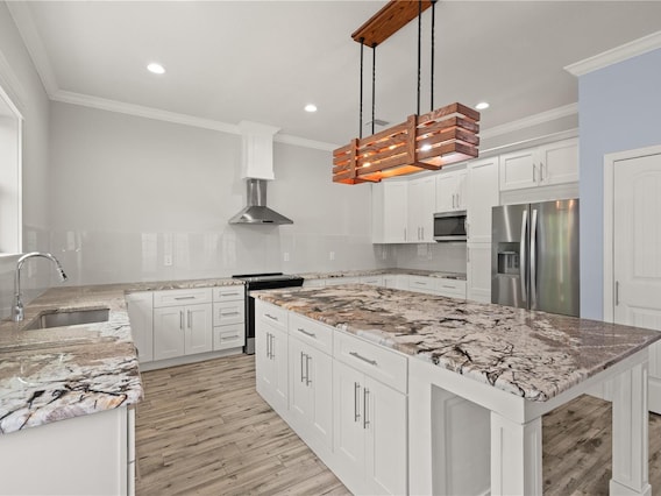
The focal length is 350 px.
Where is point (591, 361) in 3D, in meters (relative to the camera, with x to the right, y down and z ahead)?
(0.89, 0.39, 1.17)

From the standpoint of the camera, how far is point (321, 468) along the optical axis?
6.59 feet

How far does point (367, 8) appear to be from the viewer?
2.17m

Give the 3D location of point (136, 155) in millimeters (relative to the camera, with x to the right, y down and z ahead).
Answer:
(-2089, -999, 3916)

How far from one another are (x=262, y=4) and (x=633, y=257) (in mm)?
3113

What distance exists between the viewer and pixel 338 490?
6.01 feet

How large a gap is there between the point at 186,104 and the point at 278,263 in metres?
2.14

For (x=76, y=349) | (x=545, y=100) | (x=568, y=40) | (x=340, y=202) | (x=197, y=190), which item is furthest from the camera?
(x=340, y=202)

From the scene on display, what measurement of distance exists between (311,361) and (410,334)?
2.67ft

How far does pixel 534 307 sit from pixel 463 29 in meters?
2.42

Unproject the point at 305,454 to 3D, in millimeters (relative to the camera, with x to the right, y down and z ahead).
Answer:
(-149, 1249, 2148)

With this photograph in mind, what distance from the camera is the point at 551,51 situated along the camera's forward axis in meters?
2.59

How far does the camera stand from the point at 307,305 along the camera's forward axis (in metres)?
2.19

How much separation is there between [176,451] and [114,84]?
122 inches

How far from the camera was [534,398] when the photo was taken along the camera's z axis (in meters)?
0.95

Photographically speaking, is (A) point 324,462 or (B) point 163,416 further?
(B) point 163,416

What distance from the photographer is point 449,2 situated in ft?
6.88

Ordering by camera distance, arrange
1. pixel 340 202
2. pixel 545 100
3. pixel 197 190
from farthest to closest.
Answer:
pixel 340 202 > pixel 197 190 > pixel 545 100

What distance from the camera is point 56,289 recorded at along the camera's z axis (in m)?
3.39

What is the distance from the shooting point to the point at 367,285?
3.09 meters

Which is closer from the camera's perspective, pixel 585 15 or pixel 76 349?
pixel 76 349

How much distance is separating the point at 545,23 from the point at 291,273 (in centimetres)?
374

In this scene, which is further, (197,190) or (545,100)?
(197,190)
